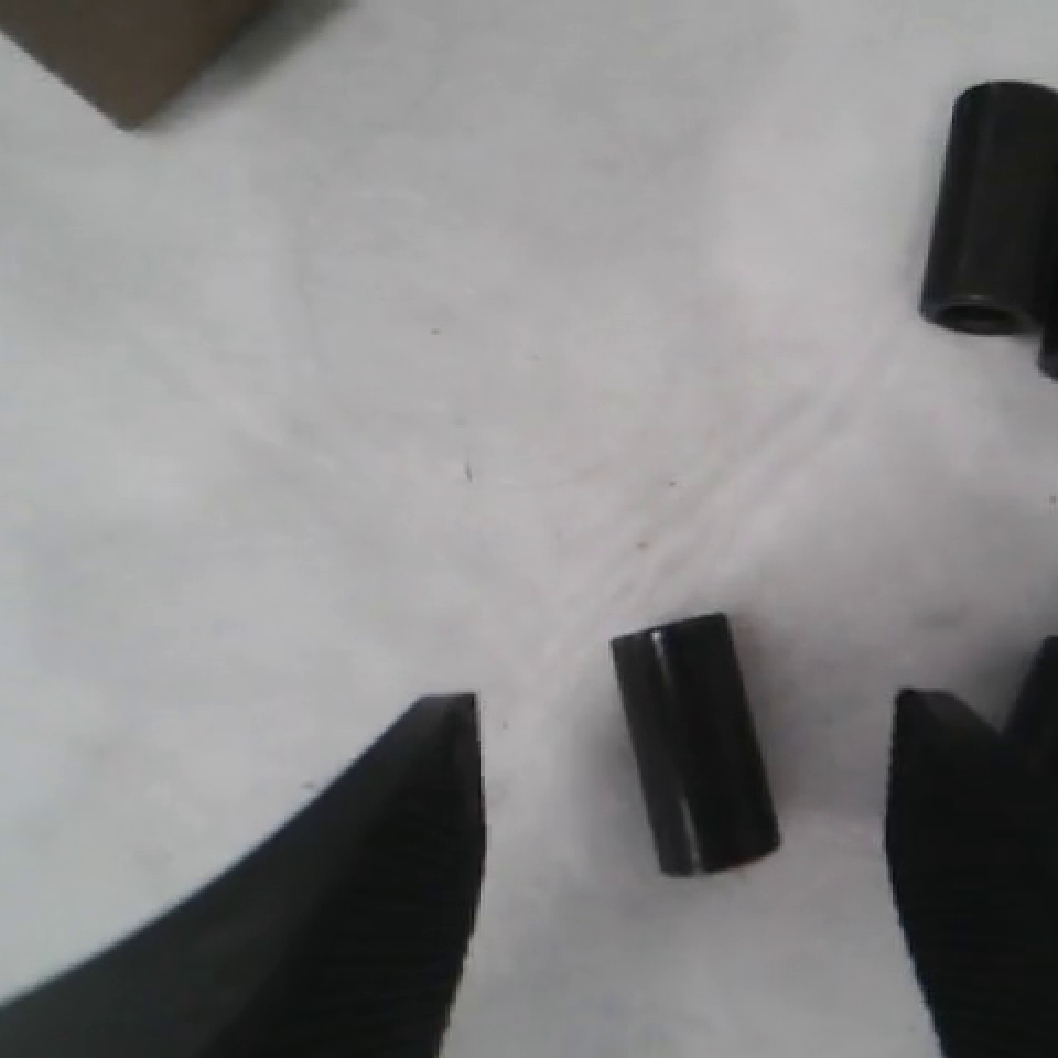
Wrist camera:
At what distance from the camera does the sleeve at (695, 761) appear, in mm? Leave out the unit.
149
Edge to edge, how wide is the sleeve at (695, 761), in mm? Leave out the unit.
17
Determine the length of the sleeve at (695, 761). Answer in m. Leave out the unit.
0.033
